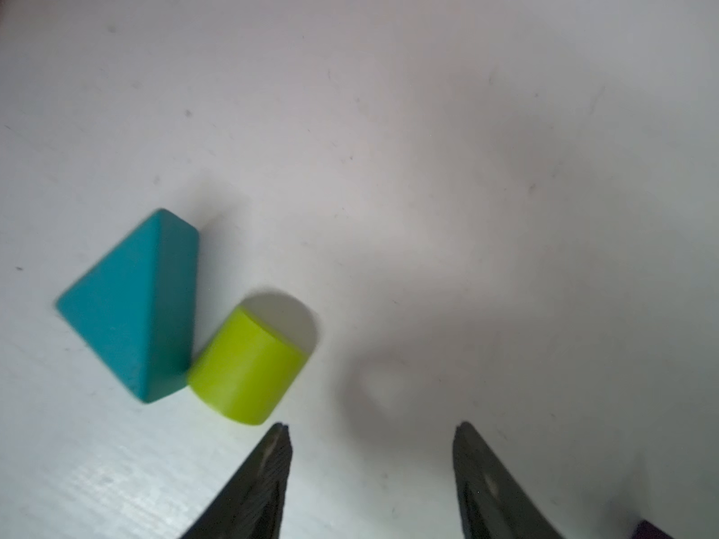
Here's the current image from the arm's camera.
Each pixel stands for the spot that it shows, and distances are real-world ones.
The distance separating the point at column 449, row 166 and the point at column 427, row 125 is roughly 21 mm.
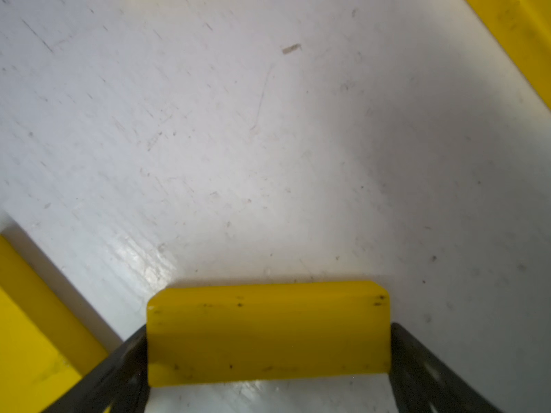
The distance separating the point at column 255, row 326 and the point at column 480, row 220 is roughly 107 mm.
